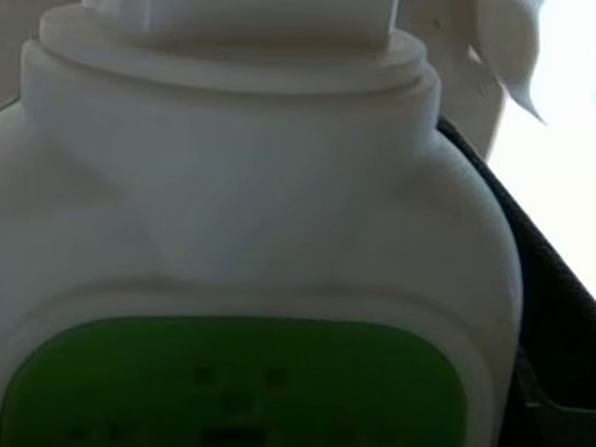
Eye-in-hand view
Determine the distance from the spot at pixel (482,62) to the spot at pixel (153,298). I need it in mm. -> Somewhere around 162 millimeters.
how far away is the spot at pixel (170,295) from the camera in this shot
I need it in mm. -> Close to 72 millimeters.
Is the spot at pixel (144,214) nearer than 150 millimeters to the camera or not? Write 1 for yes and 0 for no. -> 1
